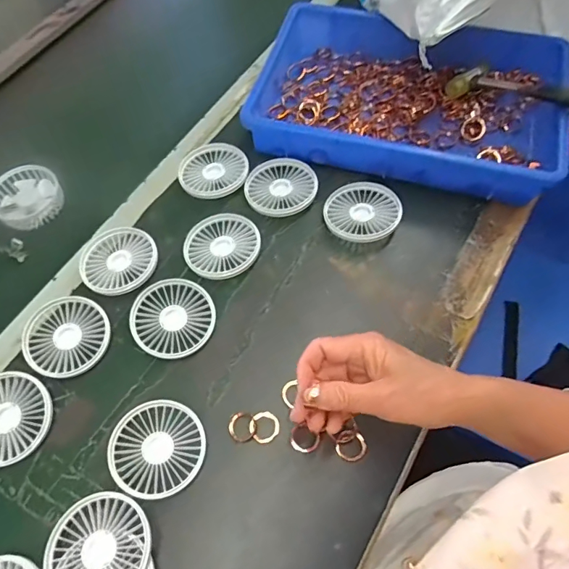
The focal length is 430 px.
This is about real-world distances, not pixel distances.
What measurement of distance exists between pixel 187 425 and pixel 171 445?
0.023 metres

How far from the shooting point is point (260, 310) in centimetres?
47.5

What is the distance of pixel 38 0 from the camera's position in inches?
52.08

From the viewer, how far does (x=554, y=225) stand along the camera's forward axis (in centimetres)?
91.0

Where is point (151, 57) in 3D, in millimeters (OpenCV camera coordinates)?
(-295, -500, 975)

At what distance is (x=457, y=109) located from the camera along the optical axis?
0.595 meters

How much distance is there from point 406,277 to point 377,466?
0.209 metres

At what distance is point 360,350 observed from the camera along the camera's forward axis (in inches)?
13.85

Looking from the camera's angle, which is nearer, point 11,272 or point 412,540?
point 412,540

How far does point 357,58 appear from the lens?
656 mm

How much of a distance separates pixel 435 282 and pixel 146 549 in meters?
0.390

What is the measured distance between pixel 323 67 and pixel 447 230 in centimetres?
30.9

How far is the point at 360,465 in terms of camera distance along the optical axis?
15.64 inches

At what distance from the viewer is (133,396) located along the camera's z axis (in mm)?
426

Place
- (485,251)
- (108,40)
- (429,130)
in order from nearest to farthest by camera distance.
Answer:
(485,251)
(429,130)
(108,40)

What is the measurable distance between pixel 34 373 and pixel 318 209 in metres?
0.364

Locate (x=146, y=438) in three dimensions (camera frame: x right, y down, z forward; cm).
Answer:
(-13.2, 14.6, 39.9)

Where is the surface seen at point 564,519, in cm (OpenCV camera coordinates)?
(16.2, 13.7, 25.4)

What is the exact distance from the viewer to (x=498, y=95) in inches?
23.66

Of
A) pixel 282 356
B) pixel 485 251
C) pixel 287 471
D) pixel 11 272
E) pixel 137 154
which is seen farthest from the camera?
pixel 137 154

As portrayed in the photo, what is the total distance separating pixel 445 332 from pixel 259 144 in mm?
324

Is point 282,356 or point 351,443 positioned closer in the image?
point 351,443

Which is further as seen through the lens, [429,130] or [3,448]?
[429,130]
